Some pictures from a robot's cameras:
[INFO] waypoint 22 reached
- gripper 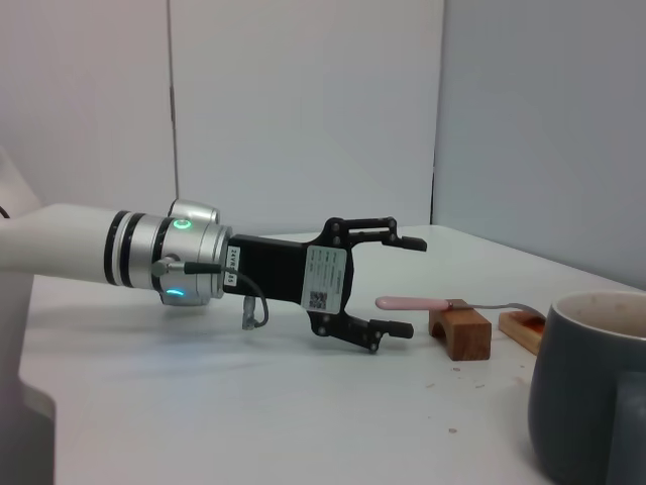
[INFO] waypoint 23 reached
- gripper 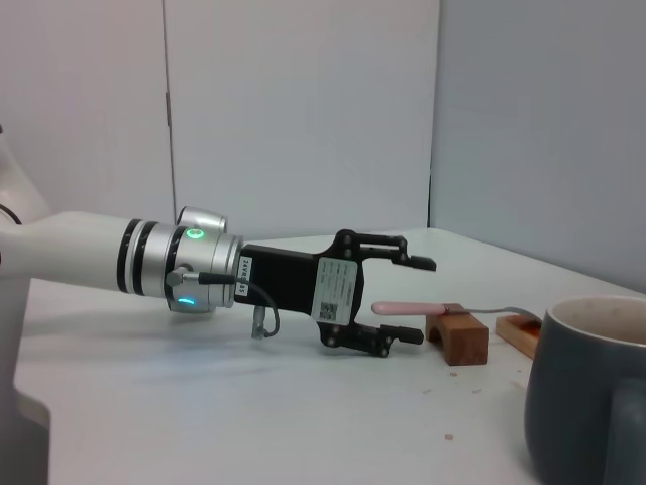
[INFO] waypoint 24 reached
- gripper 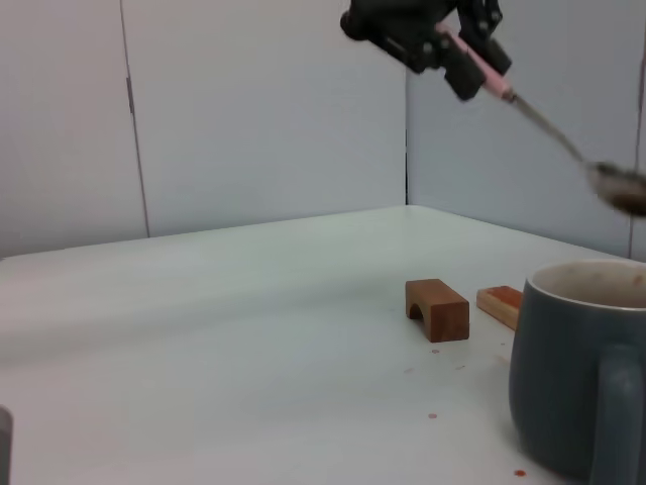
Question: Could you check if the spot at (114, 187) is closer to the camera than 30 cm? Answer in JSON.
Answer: {"answer": false}

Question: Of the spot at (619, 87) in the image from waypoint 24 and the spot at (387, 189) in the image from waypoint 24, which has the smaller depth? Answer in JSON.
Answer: {"answer": "spot at (619, 87) in the image from waypoint 24"}

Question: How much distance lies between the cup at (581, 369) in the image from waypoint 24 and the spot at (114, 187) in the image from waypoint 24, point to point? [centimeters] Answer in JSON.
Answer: {"answer_cm": 68.0}

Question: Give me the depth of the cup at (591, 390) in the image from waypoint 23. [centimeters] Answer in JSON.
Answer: {"answer_cm": 28.4}

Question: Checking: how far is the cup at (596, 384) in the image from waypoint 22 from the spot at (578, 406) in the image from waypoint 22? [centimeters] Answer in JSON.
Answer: {"answer_cm": 1.6}

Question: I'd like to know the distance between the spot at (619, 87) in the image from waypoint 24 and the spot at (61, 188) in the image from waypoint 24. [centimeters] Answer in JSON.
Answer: {"answer_cm": 66.2}

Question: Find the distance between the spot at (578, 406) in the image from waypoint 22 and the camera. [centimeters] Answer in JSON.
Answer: {"answer_cm": 29.3}

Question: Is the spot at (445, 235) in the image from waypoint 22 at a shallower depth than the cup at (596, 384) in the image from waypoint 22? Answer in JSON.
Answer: {"answer": false}

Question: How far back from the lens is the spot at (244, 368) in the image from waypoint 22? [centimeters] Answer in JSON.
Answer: {"answer_cm": 44.6}

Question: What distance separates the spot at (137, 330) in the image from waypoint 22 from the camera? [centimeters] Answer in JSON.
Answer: {"answer_cm": 51.8}

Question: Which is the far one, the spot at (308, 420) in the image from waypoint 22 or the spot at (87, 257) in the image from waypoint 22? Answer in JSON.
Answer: {"answer": "spot at (87, 257) in the image from waypoint 22"}

